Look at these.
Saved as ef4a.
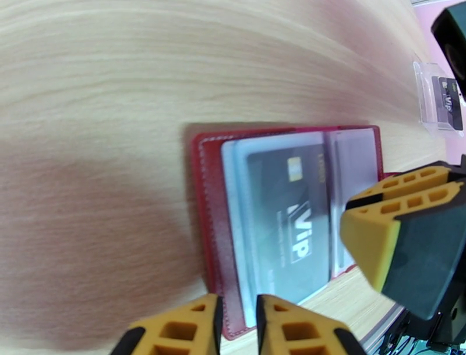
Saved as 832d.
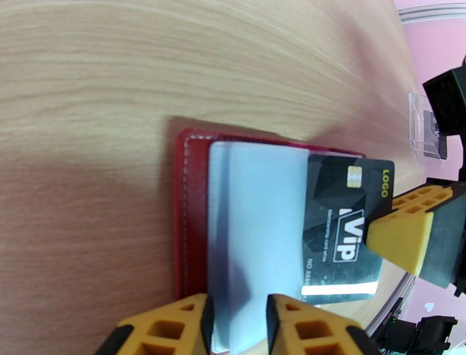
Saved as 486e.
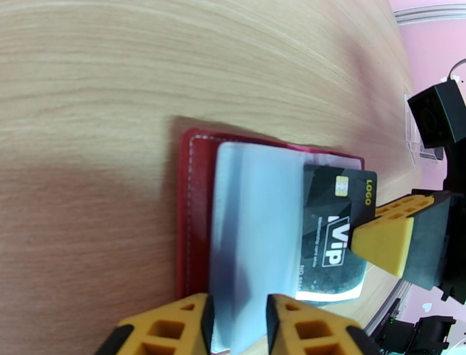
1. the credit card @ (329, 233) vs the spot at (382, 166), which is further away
the spot at (382, 166)
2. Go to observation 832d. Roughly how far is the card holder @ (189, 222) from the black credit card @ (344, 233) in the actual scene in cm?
8.3 centimetres
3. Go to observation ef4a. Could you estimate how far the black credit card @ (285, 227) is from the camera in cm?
11.6 centimetres
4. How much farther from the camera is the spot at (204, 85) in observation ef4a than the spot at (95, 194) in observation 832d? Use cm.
3.3 centimetres
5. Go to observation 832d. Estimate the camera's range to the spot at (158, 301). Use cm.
8.4 centimetres
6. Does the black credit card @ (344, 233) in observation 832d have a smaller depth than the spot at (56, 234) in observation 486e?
no
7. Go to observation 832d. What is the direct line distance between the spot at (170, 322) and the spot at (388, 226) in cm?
11.1 centimetres
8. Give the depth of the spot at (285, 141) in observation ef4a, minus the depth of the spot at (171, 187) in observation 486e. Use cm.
2.6 centimetres
